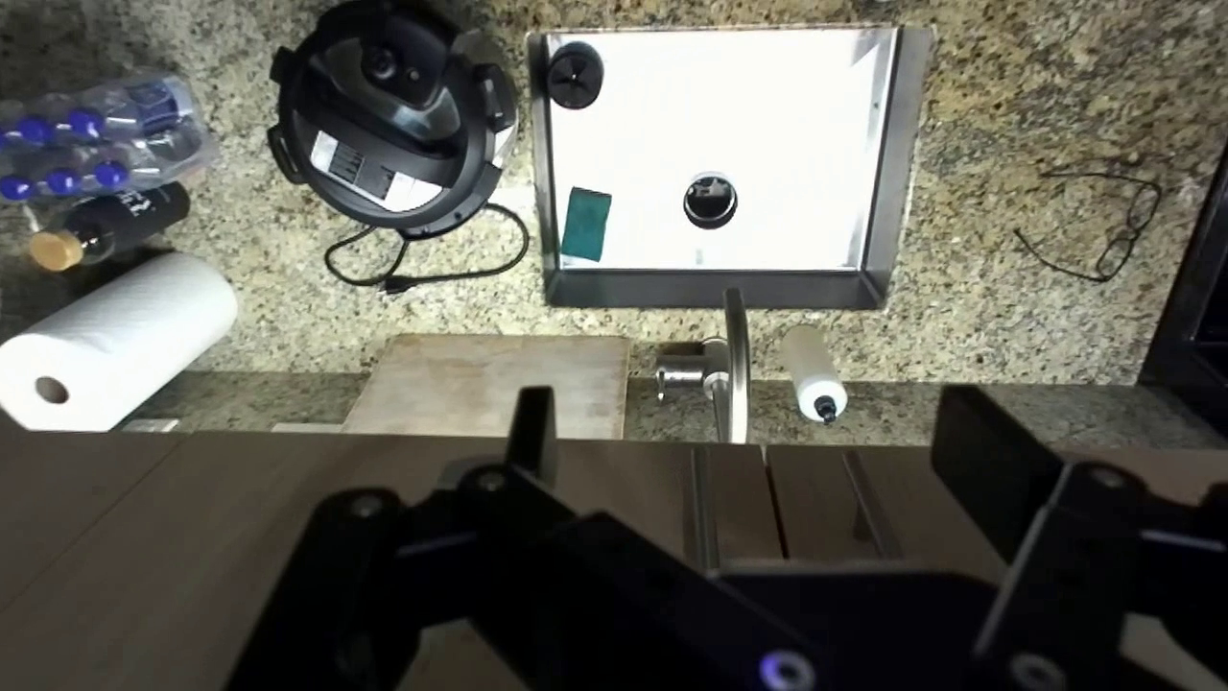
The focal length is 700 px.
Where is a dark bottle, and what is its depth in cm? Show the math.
Position in the image: (108, 224)
Edge pixels: (32, 254), (187, 196)
Apparent span = √((187 - 32)² + (254 - 196)²) = 165 px
True span ≈ 21.8 cm
Depth = focal length × true span / apparent span = 700 × 21.8 / 165 = 92.5 cm
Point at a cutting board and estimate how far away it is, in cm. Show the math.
Position in the image: (445, 385)
Edge pixels: (367, 383), (625, 388)
Apparent span = √((625 - 367)² + (388 - 383)²) = 258 px
True span ≈ 36.9 cm
Depth = focal length × true span / apparent span = 700 × 36.9 / 258 = 100.1 cm
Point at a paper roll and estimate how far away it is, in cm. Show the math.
Position in the image: (91, 361)
Edge pixels: (86, 296), (145, 398)
Apparent span = √((145 - 86)² + (398 - 296)²) = 118 px
True span ≈ 15.4 cm
Depth = focal length × true span / apparent span = 700 × 15.4 / 118 = 91.4 cm
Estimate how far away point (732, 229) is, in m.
1.18
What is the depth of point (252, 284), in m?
1.08
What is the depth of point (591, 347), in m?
1.07
